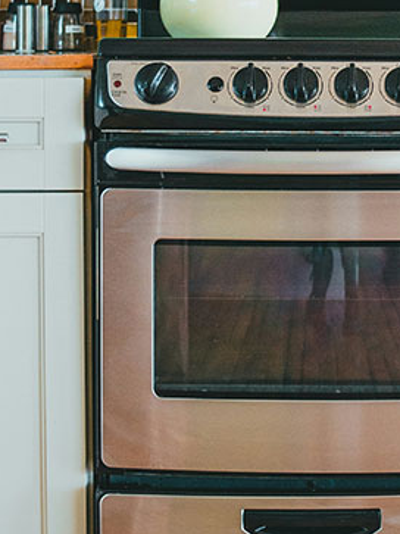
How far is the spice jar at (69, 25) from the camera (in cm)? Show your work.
Edges: (66, 0), (67, 52)
Real span ≈ 10.5 cm
Apparent span = √((67 − 66)² + (52 − 0)²) = 52 px
Focal length ≈ 1000 px
Depth = focal length × real span / apparent span = 1000 × 10.5 / 52 = 201.9 cm
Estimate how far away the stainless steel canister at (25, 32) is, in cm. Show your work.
Edges: (25, 2), (26, 54)
Real span ≈ 10.2 cm
Apparent span = √((26 − 25)² + (54 − 2)²) = 52 px
Depth = focal length × real span / apparent span = 1000 × 10.2 / 52 = 196.2 cm
